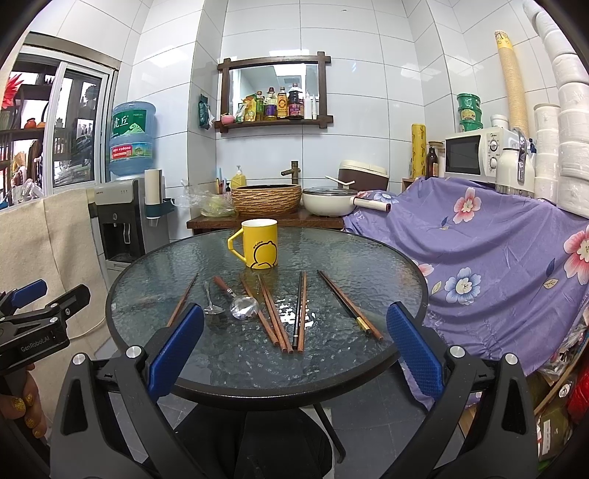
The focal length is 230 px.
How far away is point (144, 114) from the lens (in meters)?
0.838

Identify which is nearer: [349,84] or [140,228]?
[140,228]

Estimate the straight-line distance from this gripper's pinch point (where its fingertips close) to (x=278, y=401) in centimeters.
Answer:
15.9

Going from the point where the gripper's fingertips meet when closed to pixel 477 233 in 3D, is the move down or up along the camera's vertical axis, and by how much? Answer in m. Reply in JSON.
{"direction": "up", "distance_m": 0.052}

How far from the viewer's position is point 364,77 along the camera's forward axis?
1.236 metres

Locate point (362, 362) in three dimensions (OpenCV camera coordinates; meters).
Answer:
(0.086, 0.158, 0.246)

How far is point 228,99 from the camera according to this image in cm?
132.4

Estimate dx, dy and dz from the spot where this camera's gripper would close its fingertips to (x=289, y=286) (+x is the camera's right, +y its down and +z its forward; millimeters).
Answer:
(-10, 62, 321)

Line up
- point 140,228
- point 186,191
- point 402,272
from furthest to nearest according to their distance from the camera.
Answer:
point 186,191 → point 140,228 → point 402,272

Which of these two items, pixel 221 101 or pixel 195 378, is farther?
pixel 221 101

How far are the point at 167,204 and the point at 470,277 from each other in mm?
1316

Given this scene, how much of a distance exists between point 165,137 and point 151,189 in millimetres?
359

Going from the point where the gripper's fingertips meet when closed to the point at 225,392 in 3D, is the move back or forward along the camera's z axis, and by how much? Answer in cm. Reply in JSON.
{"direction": "forward", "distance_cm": 6.8}

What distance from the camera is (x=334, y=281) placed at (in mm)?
467

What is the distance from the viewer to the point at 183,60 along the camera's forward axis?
893mm

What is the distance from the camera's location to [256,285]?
0.456m

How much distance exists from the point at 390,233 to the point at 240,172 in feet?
3.295

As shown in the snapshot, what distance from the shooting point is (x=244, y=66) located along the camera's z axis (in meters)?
1.234

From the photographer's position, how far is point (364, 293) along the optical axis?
415 millimetres

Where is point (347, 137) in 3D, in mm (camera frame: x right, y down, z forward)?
(354, -663, 1375)

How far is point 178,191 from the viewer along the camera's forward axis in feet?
3.650

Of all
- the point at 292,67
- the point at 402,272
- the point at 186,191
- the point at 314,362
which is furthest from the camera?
the point at 292,67

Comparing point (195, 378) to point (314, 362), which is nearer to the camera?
point (195, 378)

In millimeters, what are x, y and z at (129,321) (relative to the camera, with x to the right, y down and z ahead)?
(-287, 147, 299)

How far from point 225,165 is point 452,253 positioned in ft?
4.662

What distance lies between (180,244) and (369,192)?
95.8 cm

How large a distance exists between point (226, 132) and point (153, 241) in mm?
877
